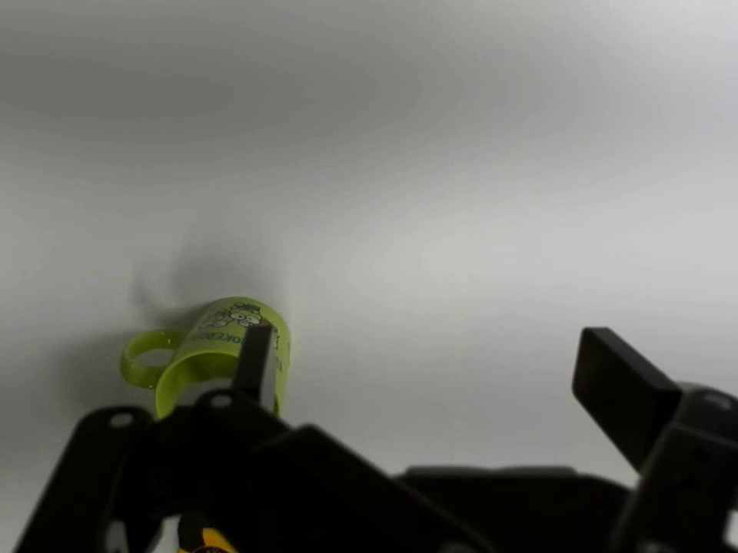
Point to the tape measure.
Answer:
(204,539)

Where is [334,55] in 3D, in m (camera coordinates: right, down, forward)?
(-0.025, -0.154, 0.392)

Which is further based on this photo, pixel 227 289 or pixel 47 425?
pixel 47 425

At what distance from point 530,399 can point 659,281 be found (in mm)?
137

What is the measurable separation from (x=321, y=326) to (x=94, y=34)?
0.27 meters

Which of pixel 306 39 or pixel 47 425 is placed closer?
pixel 306 39

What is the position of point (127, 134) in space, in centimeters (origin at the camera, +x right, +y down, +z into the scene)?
(-17.8, -10.5, 40.3)

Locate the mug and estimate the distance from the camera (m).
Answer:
(231, 326), 0.392 m

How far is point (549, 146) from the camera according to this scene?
16.48 inches

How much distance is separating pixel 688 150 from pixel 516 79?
5.34 inches

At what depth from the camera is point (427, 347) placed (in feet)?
1.54

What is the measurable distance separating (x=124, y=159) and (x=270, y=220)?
0.12 metres

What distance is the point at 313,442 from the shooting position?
0.310ft

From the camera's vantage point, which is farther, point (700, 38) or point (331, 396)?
point (331, 396)

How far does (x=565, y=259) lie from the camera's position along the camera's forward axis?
44.9 cm

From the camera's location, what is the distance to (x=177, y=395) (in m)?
0.40

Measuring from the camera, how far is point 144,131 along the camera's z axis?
15.87 inches

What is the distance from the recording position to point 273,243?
17.10 inches

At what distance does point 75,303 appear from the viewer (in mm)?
445
